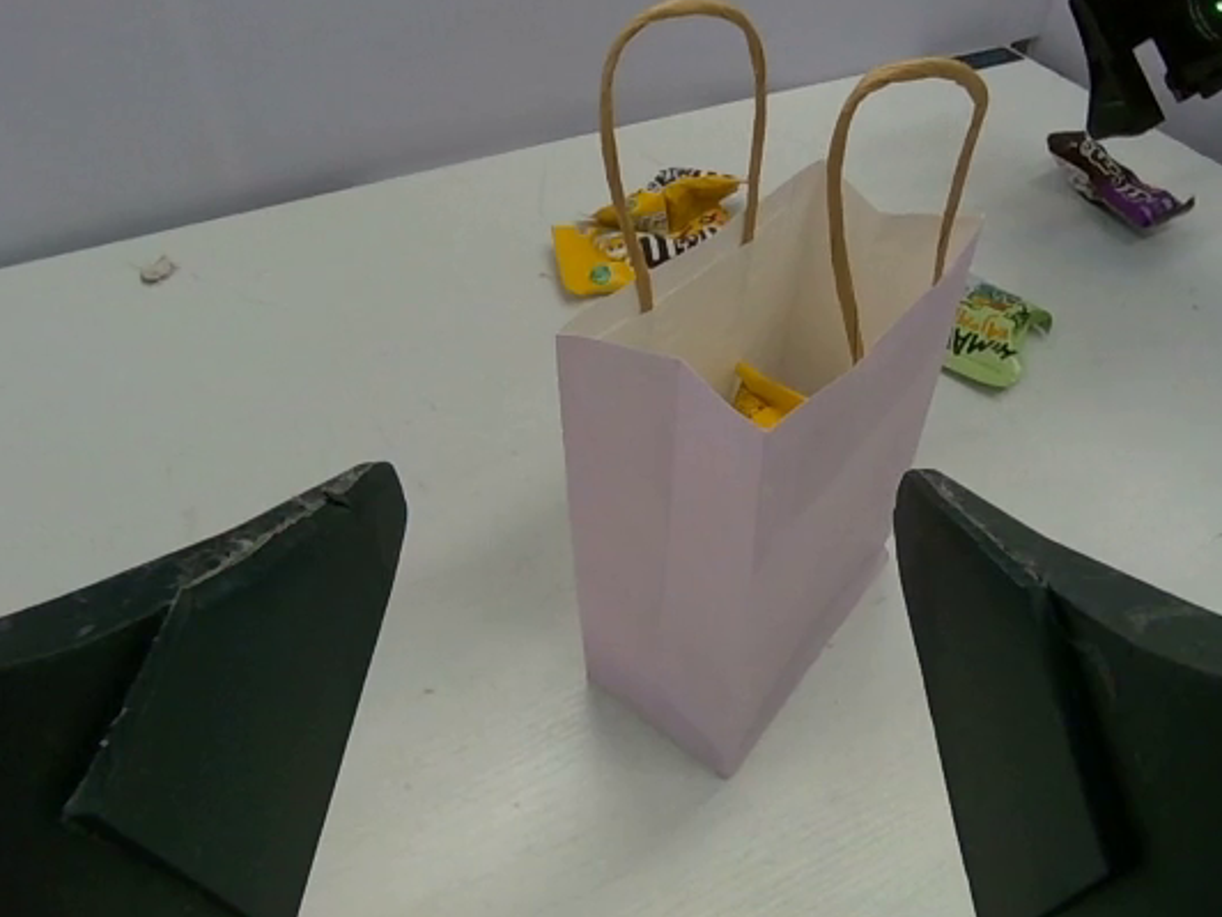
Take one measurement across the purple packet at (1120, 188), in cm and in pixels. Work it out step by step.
Real size ≈ 11.1 cm
Edges: (1048, 145), (1171, 218)
Size in the image = √((1171 - 1048)² + (218 - 145)²) = 143 px
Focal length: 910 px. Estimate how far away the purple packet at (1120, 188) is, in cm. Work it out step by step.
Distance from the camera = focal length · real size / size in the image = 910 · 11.1 / 143 = 70.6 cm
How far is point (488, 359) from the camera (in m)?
0.571
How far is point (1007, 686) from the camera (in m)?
0.099
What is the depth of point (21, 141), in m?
0.590
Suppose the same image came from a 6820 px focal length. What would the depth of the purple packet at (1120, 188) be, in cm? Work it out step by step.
Distance from the camera = focal length · real size / size in the image = 6820 · 11.1 / 143 = 529.4 cm
